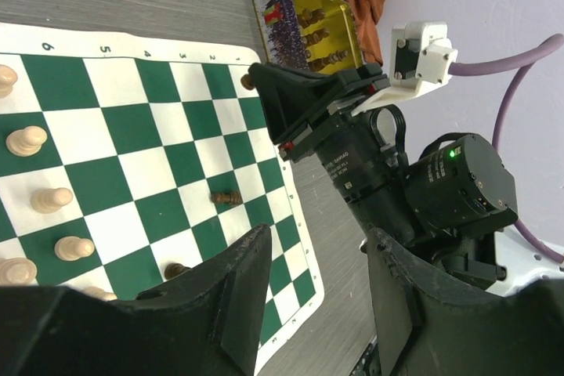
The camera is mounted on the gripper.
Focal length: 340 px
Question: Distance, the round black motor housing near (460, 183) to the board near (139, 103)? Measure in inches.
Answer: 10 inches

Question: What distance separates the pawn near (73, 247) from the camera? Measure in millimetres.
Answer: 213 millimetres

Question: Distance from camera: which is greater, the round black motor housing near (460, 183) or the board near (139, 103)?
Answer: the board

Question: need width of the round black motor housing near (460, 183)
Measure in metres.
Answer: 0.07 metres

